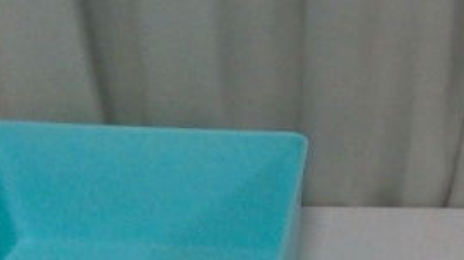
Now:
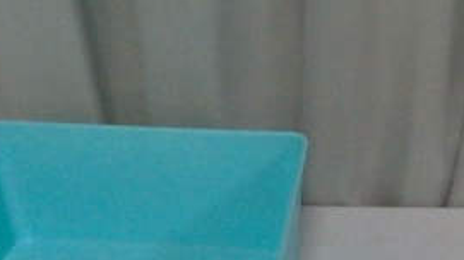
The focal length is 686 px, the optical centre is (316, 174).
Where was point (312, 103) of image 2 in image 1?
[313, 103]
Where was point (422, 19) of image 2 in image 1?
[422, 20]
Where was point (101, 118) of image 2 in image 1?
[102, 119]
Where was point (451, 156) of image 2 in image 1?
[451, 156]
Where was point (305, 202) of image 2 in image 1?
[306, 203]
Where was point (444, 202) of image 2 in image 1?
[444, 202]
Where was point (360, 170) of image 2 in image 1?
[360, 170]
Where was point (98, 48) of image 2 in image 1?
[99, 49]
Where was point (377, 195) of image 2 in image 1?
[377, 196]
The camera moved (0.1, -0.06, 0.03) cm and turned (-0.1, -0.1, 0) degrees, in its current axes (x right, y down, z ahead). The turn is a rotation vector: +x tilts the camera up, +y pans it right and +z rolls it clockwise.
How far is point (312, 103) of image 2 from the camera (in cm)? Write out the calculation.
Match in image 1: (313, 103)
Lens distortion: small
Without the rotation = (313, 103) rotated by (0.1, 0.1, 0) degrees = (314, 102)
Parallax in x = 314 - 312 = 2 px, too small to triangulate
Estimated depth ≈ 53.1 cm
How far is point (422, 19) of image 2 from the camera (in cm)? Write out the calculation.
Match in image 1: (422, 20)
Lens distortion: small
Without the rotation = (422, 20) rotated by (0.1, 0.1, 0) degrees = (423, 19)
Parallax in x = 423 - 422 = 1 px, too small to triangulate
Estimated depth ≈ 48.9 cm
